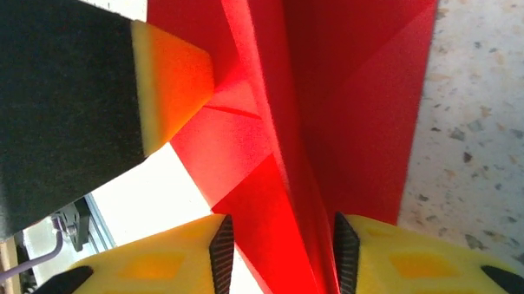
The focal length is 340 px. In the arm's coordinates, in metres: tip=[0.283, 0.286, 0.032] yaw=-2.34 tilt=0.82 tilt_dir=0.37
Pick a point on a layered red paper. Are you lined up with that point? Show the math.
Layered red paper: pixel (309, 8)
Spot straight below the gripper: (322, 210)
Gap right in the picture ≈ -0.008 m
Gap up in the picture ≈ 0.062 m
Picture right, in the arm's axes = (cos(yaw), sin(yaw)) = (cos(-2.34), sin(-2.34)) = (-0.696, -0.718)
Picture up, in the arm's axes = (-sin(yaw), cos(yaw)) = (0.718, -0.696)
Move = gap right × picture right + gap up × picture up = -0.008 × (-0.696, -0.718) + 0.062 × (0.718, -0.696) = (0.050, -0.037) m
New position = tip + move = (0.283, 0.286) + (0.050, -0.037) = (0.333, 0.249) m
Distance to move = √(0.050² + (-0.037)²) = 0.062 m
Lined up (within 0.02 m)? 0.062 ≥ 0.02, so no
